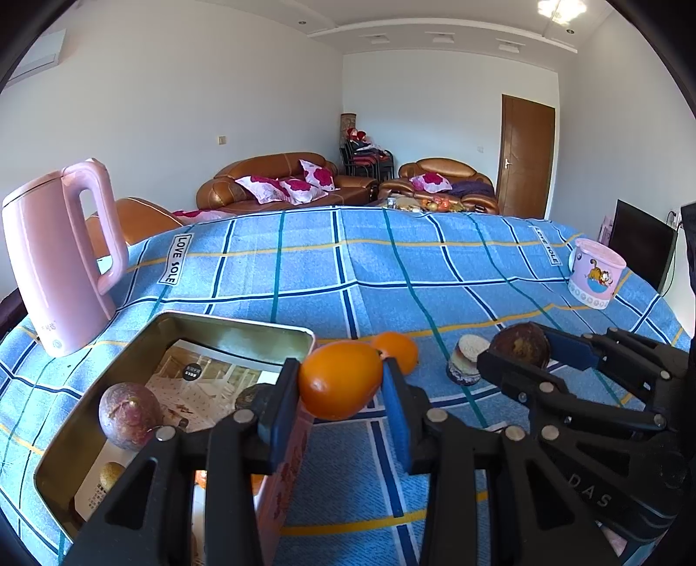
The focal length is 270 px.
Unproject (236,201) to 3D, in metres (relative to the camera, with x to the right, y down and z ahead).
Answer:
(-0.896, -0.835, 2.078)

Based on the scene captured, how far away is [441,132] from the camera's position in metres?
3.26

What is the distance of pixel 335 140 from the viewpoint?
12.330ft

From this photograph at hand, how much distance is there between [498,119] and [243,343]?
4439 mm

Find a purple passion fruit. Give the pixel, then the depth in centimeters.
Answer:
(131, 416), 11.1 centimeters

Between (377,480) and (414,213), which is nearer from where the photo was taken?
(377,480)

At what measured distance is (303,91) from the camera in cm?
281.3

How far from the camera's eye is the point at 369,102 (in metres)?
3.48

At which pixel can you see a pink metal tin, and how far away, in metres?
(235, 329), 0.193 metres

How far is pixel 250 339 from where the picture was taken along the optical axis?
19.7 centimetres

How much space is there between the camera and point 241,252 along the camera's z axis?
0.34 meters

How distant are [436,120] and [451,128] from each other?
0.26m

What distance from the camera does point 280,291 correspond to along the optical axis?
30.0 centimetres

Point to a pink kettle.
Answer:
[60,257]

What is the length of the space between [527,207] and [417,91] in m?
2.48

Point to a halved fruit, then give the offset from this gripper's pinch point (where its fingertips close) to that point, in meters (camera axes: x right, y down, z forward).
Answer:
(468, 359), offset (0.095, 0.011, 0.047)

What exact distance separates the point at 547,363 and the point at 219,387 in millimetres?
230

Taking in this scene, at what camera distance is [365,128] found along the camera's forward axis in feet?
12.24

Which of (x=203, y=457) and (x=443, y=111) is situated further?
(x=443, y=111)

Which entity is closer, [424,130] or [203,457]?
[203,457]

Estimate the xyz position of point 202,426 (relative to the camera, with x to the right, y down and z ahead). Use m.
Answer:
(-0.098, 0.091, 0.155)
